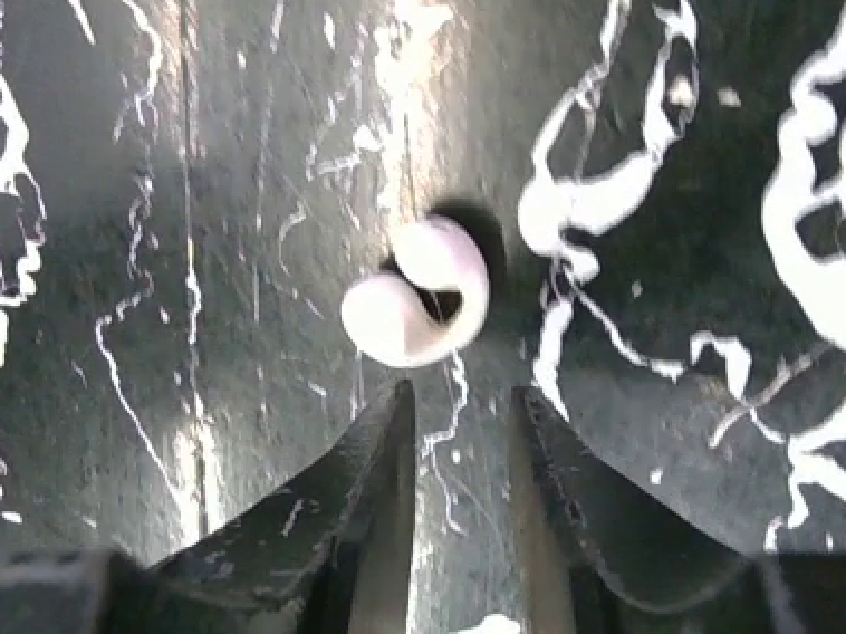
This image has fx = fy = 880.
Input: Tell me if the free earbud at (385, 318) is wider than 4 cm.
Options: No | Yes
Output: No
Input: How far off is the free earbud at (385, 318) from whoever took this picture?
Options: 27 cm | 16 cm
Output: 16 cm
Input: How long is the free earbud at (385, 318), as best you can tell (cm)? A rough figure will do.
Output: 3 cm
